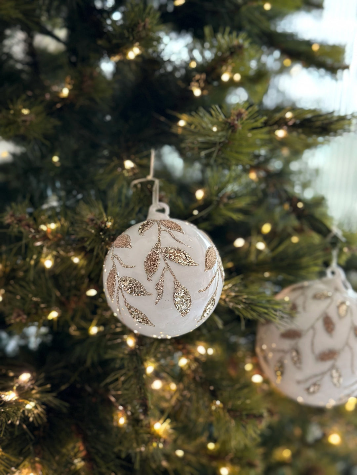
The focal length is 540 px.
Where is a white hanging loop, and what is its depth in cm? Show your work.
Location: (154, 189)
Opposite edges: (151, 148), (161, 217)
Size in the image = √((161 − 151)² + (217 − 148)²) = 70 px
Real size ≈ 6.3 cm
Distance from the camera = focal length × real size / size in the image = 540 × 6.3 / 70 = 48.6 cm
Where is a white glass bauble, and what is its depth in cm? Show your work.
Location: (162, 276)
Opposite edges: (162, 337), (163, 203)
Size in the image = √((163 − 162)² + (337 − 203)²) = 134 px
Real size ≈ 10.8 cm
Distance from the camera = focal length × real size / size in the image = 540 × 10.8 / 134 = 43.5 cm
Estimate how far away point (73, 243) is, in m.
0.490
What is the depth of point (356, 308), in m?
0.532
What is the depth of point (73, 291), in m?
0.523
